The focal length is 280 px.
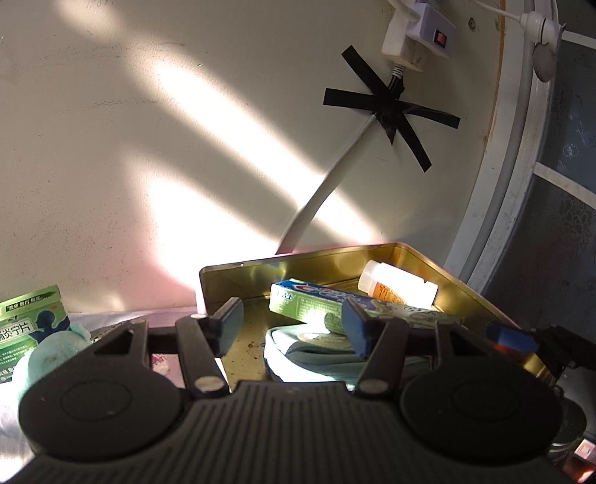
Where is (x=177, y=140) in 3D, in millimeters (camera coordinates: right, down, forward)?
(-102, -89, 226)

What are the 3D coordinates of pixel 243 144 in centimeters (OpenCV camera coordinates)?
(-4.4, -9.0, 25.1)

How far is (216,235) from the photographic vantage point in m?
0.29

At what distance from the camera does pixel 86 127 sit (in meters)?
0.18

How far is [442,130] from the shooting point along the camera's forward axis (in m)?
0.33

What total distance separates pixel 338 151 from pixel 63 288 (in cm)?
35.7

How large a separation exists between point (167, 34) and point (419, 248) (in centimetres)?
45.8

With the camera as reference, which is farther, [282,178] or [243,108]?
[282,178]

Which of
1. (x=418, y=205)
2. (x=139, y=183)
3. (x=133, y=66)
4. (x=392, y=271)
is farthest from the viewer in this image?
(x=418, y=205)

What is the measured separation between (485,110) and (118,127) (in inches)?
20.18

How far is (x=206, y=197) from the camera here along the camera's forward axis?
26.3 centimetres

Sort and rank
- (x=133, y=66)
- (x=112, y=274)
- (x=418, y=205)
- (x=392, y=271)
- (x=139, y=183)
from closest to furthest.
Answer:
(x=133, y=66) < (x=139, y=183) < (x=112, y=274) < (x=392, y=271) < (x=418, y=205)

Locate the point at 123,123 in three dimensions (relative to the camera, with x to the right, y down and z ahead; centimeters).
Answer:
(-14.6, -10.2, 19.7)

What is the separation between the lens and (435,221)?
41.8 centimetres

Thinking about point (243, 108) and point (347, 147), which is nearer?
point (243, 108)

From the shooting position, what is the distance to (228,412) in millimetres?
49

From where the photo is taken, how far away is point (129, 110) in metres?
0.19

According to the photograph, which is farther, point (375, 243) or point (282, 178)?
point (375, 243)

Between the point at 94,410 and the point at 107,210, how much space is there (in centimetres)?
24.0

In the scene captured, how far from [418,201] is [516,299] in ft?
0.96

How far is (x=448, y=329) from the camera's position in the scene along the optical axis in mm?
83

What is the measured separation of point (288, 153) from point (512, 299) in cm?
48.8

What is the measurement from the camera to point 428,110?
303mm
